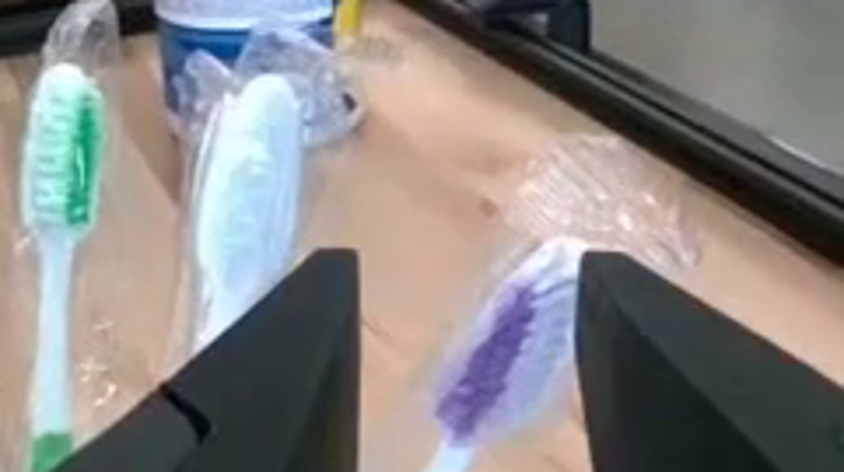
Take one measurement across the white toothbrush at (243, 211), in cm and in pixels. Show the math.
Real size ~ 1.4 cm
Opposite edges: (199, 209), (300, 215)
Apparent size = sqrt((300 - 199)**2 + (215 - 209)**2) = 101 px
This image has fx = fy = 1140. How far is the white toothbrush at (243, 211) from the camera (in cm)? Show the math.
Distance = focal length * real size / apparent size = 1140 * 1.4 / 101 = 15.8 cm
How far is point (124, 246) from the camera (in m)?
0.50
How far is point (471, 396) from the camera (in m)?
0.15
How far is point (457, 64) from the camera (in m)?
0.69
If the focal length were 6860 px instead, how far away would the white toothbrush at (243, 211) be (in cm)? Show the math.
Distance = focal length * real size / apparent size = 6860 * 1.4 / 101 = 95.1 cm
